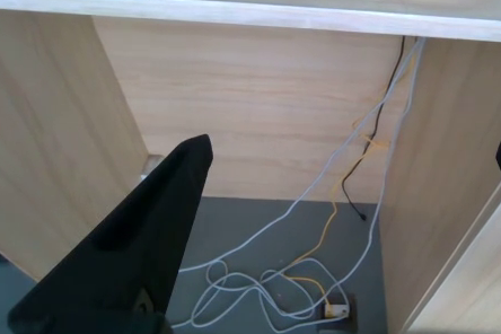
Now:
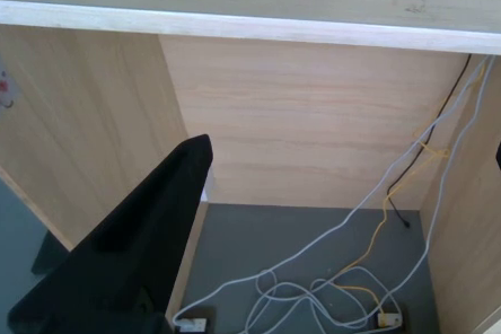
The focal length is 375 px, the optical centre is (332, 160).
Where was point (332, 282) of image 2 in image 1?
[282, 273]
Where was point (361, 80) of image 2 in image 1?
[299, 70]
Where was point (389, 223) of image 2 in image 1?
[342, 216]
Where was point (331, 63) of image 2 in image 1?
[267, 53]
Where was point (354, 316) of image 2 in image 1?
[301, 306]
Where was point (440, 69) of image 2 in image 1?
[376, 59]
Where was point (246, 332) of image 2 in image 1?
[192, 321]
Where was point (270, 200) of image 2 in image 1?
[227, 191]
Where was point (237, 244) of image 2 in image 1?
[192, 234]
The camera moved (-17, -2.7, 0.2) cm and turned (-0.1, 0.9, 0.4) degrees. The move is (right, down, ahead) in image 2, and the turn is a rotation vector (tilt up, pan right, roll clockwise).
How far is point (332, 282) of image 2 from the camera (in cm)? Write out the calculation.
Same point in image 1: (282, 273)
Lens distortion: small
Corrected for the turn = (282, 273) rotated by (0.1, -0.9, -0.4) degrees = (277, 273)
Shift in x = 277 − 332 = -55 px
Pixels from centre = 277 − 332 = -55 px
Depth = (focal length × move right − pixels from centre × move ahead) ÷ shift = (375 × (-17) − (-55) × 0.2) ÷ (-55) = (-6375 − (-11)) ÷ (-55) = -6364 ÷ (-55) = 115.7 cm
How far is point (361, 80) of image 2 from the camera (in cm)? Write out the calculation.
Same point in image 1: (299, 70)
Lens distortion: small
Corrected for the turn = (299, 70) rotated by (0.1, -0.9, -0.4) degrees = (292, 69)
Shift in x = 292 − 361 = -69 px
Pixels from centre = 292 − 332 = -40 px
Depth = (focal length × move right − pixels from centre × move ahead) ÷ shift = (375 × (-17) − (-40) × 0.2) ÷ (-69) = (-6375 − (-8)) ÷ (-69) = -6367 ÷ (-69) = 92.3 cm
